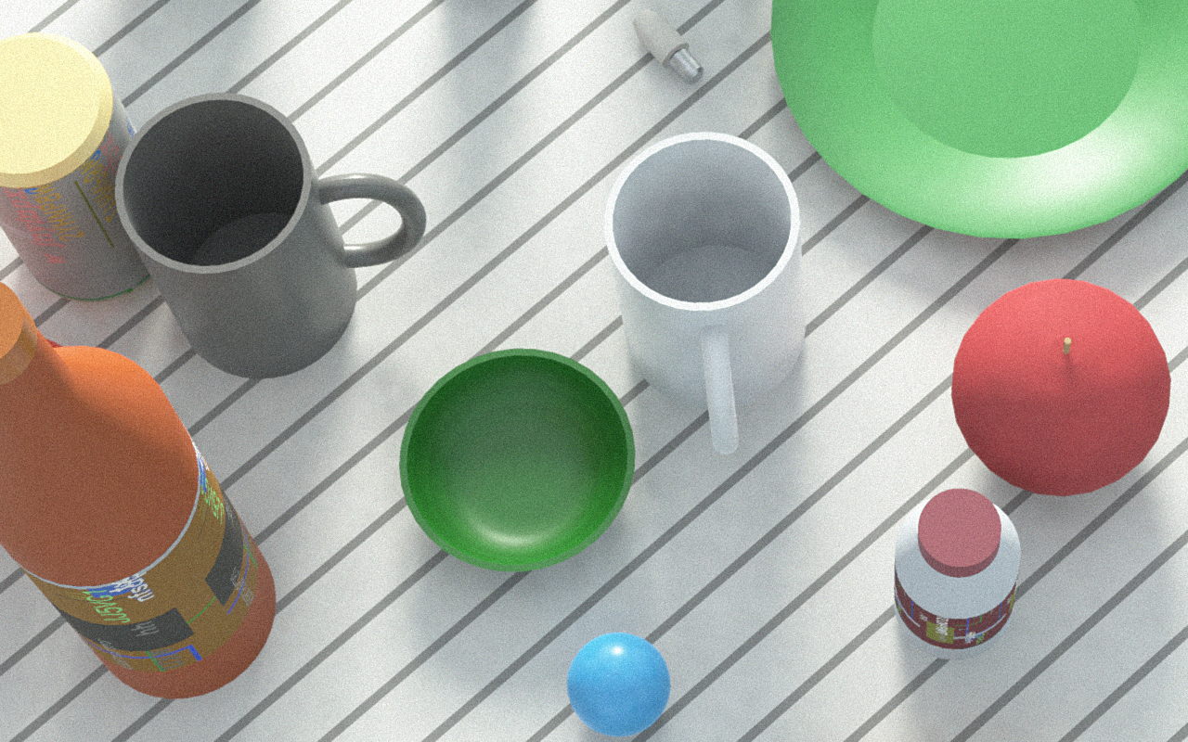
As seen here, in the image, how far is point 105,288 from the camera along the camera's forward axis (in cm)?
125.2

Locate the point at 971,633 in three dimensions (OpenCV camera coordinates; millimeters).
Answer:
(142, 99, 1148)

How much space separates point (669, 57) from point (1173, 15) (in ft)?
0.687

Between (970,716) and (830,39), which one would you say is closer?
(970,716)

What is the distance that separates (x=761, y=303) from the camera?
1.142 metres

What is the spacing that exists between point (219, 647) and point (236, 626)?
11mm

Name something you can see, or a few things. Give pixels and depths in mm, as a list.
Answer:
- ball (618, 684): 1148 mm
- bottle (956, 574): 1106 mm

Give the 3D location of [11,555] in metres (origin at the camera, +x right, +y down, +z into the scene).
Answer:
(-0.202, 0.064, 1.060)

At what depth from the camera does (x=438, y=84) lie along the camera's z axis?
1291mm

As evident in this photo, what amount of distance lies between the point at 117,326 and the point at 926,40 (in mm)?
357

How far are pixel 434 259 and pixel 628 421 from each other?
4.74 inches

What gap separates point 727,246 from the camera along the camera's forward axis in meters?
1.248

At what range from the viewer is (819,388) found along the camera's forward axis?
1.227 meters

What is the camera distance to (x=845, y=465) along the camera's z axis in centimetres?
121.4

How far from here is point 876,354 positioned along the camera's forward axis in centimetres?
123.0

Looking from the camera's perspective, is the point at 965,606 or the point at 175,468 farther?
the point at 965,606

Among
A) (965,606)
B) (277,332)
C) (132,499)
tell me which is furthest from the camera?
(277,332)

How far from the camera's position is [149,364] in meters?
1.255
